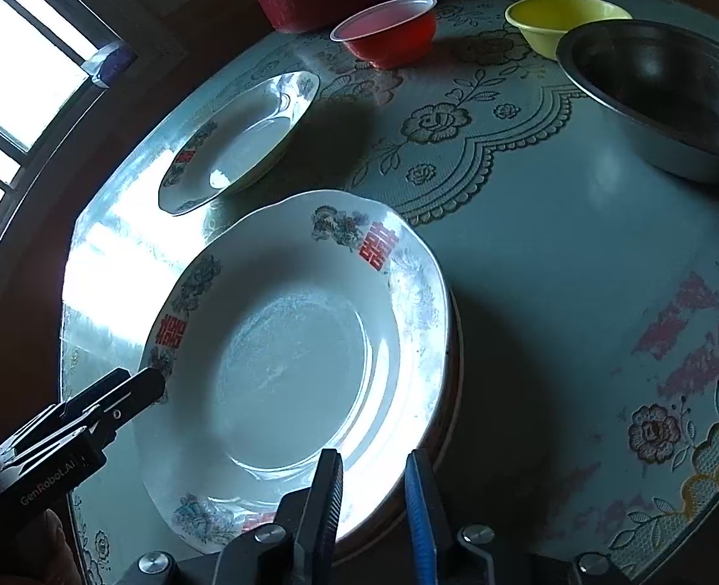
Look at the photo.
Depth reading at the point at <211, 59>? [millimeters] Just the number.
1116

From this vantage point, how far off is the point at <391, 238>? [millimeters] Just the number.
179

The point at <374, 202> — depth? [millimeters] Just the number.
190

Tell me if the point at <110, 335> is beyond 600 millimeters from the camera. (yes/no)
no

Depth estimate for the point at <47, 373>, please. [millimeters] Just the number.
1343

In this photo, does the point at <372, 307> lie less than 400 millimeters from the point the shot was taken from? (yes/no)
yes

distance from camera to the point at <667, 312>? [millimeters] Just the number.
143

